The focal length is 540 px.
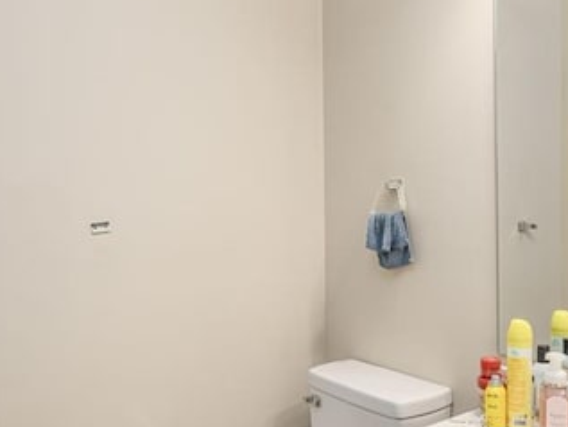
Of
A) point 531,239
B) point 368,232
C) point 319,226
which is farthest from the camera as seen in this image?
point 319,226

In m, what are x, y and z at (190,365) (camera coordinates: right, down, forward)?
(-0.26, 0.44, 1.62)

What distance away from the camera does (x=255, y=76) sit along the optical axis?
5.73 ft

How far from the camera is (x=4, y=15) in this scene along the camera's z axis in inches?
56.5

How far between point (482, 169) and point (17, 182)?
1134 mm

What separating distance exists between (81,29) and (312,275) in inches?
37.9

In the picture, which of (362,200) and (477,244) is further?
(362,200)

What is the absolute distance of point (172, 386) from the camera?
159 centimetres

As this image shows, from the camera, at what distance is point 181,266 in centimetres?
161

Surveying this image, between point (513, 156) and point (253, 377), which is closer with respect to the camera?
point (513, 156)

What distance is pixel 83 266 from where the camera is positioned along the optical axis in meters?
1.49

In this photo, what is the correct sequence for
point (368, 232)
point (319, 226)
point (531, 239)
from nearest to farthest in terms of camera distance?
point (531, 239), point (368, 232), point (319, 226)

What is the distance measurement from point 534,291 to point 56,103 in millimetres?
1262

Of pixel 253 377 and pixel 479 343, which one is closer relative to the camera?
pixel 479 343

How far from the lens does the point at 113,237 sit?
5.01ft

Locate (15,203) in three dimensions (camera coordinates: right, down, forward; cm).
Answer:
(-63, -2, 143)

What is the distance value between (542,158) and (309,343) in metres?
1.00

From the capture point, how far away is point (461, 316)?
1.32 meters

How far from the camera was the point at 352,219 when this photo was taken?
1717 millimetres

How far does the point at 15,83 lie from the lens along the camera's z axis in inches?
56.6

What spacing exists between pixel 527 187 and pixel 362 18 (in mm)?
786

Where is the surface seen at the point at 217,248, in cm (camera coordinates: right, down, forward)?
(-19, 11, 166)

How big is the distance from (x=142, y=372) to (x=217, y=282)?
0.32 metres
